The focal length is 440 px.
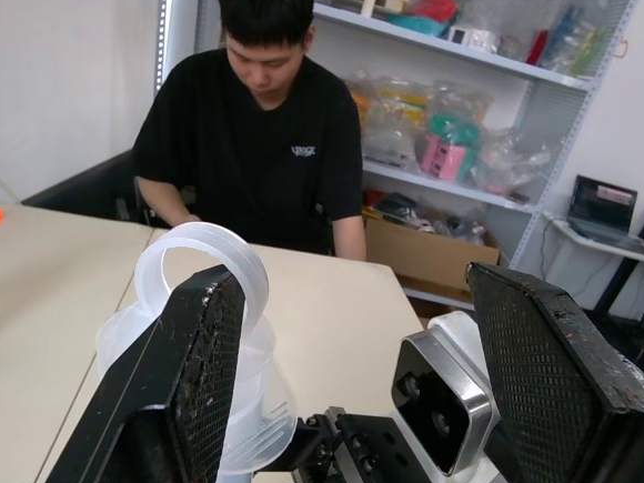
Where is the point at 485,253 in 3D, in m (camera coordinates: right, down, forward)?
(0.655, 0.049, 1.753)

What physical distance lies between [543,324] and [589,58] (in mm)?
1824

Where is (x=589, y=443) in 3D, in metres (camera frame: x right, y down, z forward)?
(0.039, 0.029, 0.063)

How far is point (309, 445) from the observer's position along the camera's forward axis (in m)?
0.194

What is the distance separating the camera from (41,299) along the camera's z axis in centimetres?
46.9

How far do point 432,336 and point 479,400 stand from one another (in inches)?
1.28

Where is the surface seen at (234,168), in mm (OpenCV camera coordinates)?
(-194, -163, 972)

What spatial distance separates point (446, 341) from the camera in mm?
174

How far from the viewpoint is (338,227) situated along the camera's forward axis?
101.5cm

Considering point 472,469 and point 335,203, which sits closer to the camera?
point 472,469

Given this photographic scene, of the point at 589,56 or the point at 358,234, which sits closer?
the point at 358,234

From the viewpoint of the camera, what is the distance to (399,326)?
60.9 cm

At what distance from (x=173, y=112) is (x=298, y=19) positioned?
0.341m

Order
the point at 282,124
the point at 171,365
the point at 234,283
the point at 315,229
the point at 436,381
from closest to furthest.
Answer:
the point at 171,365, the point at 234,283, the point at 436,381, the point at 282,124, the point at 315,229

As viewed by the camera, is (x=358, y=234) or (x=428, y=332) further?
(x=358, y=234)

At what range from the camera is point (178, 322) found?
71 millimetres

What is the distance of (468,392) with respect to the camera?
153 millimetres

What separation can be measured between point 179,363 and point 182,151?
38.45 inches

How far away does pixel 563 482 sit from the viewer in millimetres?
68

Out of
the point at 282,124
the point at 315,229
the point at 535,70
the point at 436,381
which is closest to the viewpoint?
the point at 436,381

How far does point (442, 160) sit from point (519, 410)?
5.600 ft

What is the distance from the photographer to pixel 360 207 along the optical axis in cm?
102.4

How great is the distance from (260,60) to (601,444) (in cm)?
82.2
